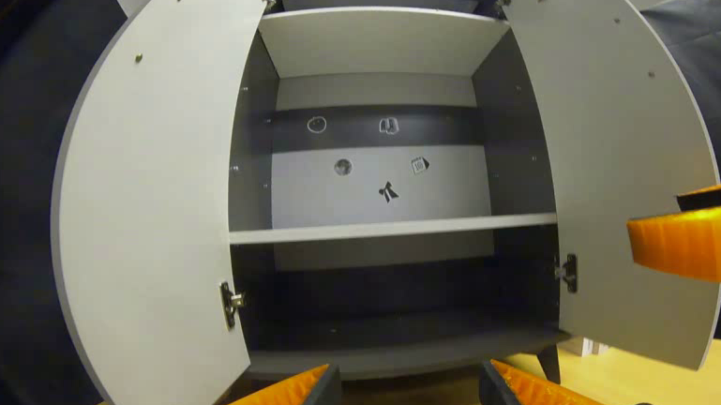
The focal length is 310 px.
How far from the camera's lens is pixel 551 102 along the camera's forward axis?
374mm

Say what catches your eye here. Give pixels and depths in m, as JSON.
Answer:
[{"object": "cabinet", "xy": [391, 232], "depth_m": 0.363}]

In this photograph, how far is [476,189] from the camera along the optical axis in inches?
26.03

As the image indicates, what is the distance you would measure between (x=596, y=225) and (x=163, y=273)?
48.0 cm

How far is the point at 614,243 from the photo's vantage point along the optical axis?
0.260 metres

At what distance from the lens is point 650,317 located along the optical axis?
0.186m

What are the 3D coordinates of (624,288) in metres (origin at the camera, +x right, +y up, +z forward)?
(0.305, -0.109, 0.235)

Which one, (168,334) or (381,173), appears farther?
(381,173)

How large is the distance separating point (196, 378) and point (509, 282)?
0.564 m

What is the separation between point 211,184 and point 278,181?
33.4cm

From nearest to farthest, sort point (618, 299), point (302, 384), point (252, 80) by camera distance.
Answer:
point (302, 384) → point (618, 299) → point (252, 80)

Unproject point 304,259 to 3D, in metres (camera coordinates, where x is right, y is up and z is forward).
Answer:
(-0.121, -0.133, 0.613)

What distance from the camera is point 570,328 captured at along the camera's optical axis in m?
0.325

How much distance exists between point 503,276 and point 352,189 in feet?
1.280

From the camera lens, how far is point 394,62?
66.3cm

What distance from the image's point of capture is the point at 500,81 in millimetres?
553

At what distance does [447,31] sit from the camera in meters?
0.527

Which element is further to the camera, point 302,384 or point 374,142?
point 374,142
